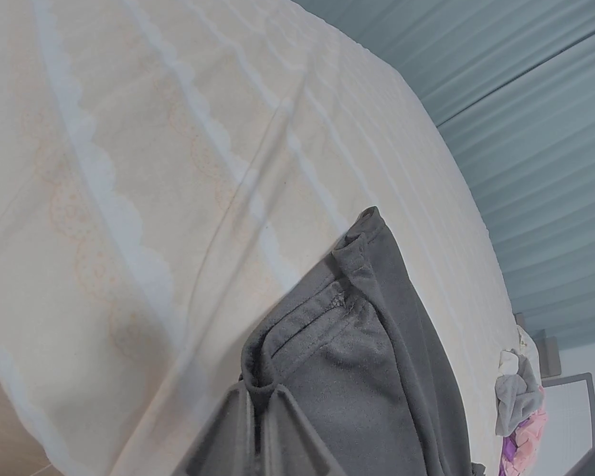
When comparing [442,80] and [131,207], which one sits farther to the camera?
[442,80]

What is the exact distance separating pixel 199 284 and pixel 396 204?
26.4cm

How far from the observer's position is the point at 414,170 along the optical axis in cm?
42.1

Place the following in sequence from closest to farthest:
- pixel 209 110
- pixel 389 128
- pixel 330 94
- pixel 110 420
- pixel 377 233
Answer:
pixel 110 420 < pixel 209 110 < pixel 377 233 < pixel 330 94 < pixel 389 128

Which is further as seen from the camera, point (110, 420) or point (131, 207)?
point (131, 207)

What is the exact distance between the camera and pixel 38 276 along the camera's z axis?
0.203ft

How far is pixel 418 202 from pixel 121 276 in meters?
0.39

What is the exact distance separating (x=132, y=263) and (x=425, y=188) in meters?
0.47

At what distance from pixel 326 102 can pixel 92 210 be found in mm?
273

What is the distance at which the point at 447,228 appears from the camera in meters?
0.45

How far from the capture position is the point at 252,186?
0.490 ft

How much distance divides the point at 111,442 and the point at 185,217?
0.343ft

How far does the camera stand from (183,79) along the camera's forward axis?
0.471 feet

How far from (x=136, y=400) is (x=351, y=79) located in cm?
51.4

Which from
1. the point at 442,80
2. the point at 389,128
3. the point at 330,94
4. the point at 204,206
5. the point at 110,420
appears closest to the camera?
the point at 110,420

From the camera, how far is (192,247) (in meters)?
0.11

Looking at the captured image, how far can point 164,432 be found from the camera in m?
0.07

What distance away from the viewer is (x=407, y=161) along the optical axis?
0.41m

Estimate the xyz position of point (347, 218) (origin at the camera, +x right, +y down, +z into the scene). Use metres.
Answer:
(0.042, -0.016, 0.210)

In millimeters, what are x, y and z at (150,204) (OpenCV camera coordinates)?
(-68, -17, 103)

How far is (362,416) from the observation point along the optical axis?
0.13m

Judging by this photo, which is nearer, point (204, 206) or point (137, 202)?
point (137, 202)

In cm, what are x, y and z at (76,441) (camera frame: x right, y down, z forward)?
(-8.0, 7.6, 5.1)
